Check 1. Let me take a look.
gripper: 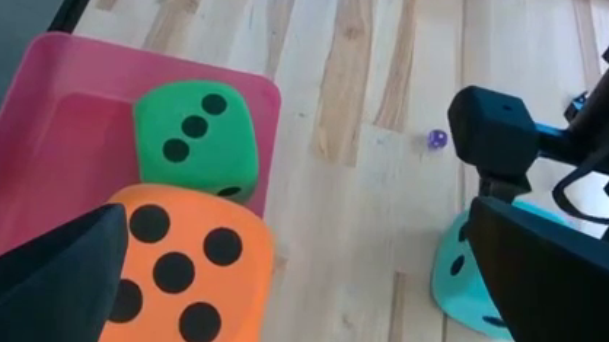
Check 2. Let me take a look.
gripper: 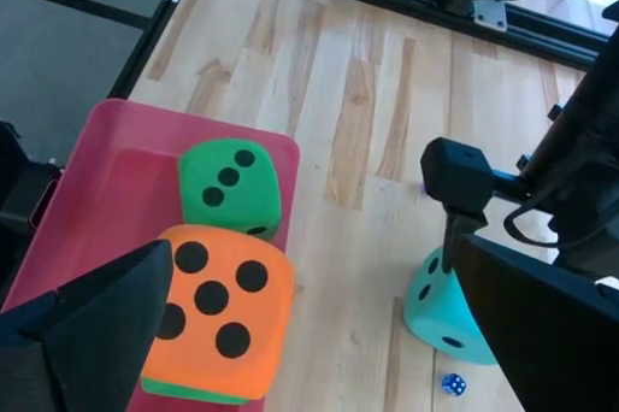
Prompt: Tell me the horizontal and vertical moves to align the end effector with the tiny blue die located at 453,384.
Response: It needs 13.9 cm to the right and 22.7 cm down.

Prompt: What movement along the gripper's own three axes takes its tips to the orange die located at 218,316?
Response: Approximately 4.4 cm to the left, 6.8 cm down and 6.4 cm forward.

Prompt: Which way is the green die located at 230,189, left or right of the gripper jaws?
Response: Left, judging by the image.

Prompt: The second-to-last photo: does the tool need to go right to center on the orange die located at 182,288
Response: no

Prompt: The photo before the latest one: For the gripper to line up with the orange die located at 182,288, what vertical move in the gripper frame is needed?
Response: Approximately 6.6 cm down.

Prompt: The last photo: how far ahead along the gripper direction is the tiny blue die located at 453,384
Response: I'd say 17.1 cm.

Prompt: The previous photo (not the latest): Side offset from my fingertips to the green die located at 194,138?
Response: It's 5.6 cm to the left.

